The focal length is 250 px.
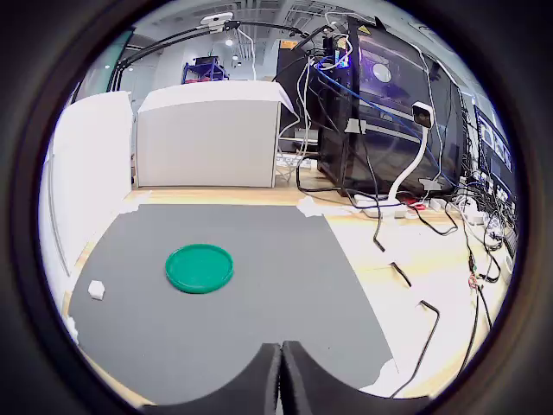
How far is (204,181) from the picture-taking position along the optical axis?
517mm

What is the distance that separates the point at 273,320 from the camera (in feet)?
0.701

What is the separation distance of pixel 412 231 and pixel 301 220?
0.697ft

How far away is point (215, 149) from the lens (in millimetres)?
484

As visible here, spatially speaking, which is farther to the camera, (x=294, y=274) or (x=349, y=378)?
(x=294, y=274)

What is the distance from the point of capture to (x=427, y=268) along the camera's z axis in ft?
0.932

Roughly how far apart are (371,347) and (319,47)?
667 millimetres

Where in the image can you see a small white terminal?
(96, 290)

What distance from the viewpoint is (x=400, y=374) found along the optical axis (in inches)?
5.18

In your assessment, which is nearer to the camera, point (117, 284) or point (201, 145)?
point (117, 284)

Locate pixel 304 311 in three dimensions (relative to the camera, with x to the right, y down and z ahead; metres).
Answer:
(0.025, 0.096, 0.225)

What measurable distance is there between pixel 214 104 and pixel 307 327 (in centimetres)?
43.5

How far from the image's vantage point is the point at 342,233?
37.0 cm

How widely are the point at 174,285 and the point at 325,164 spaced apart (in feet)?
1.631

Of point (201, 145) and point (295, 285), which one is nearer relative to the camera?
point (295, 285)

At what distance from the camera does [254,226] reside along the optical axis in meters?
0.374

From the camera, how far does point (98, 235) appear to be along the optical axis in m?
0.300

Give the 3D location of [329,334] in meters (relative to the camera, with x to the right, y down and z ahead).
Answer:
(0.047, 0.112, 0.197)

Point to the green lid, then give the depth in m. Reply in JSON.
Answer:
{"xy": [200, 267], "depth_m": 0.270}
